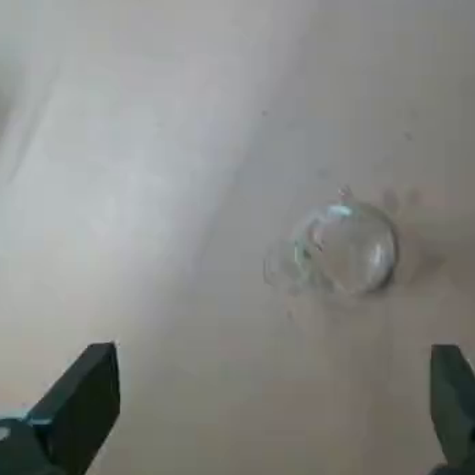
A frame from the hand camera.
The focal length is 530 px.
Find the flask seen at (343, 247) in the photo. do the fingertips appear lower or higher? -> lower
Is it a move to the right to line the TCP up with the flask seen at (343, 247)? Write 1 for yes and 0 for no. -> 1
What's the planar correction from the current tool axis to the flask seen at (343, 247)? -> 4 centimetres right / 6 centimetres down
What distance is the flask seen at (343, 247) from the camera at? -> 49 centimetres
